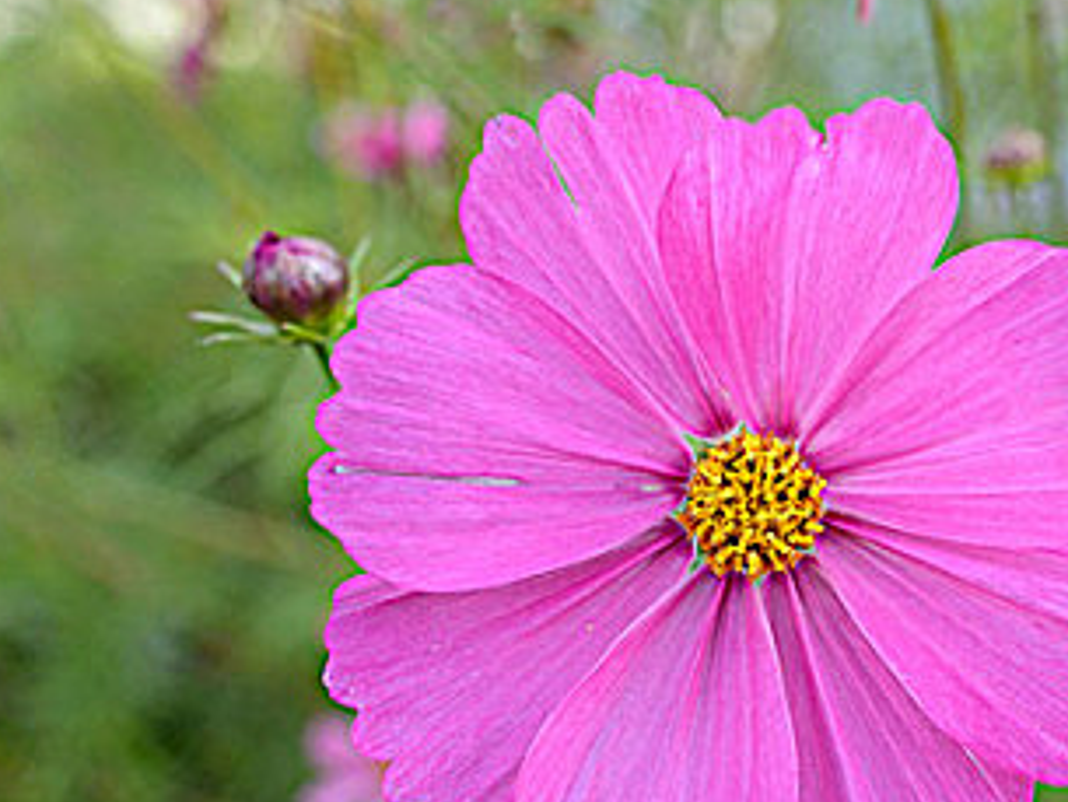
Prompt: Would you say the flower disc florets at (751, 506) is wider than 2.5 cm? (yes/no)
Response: No.

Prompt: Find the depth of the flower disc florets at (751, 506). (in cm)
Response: ~16.0 cm.

